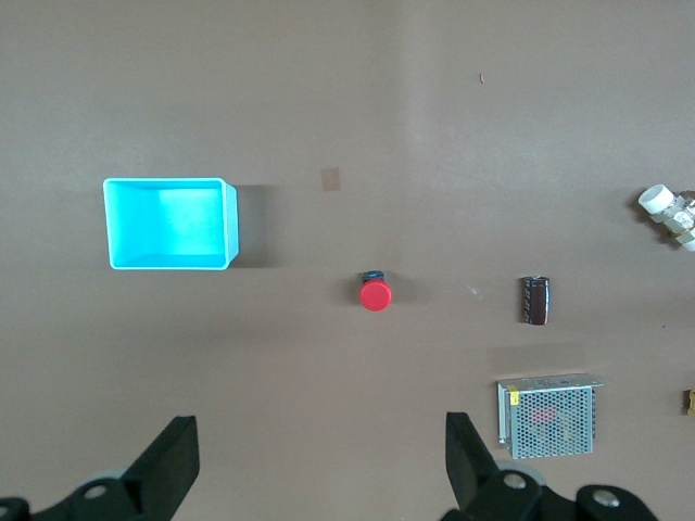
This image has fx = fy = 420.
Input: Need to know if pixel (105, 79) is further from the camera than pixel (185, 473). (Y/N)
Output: Y
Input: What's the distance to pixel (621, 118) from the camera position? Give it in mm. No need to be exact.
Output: 539 mm
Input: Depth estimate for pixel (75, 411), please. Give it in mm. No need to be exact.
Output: 612 mm
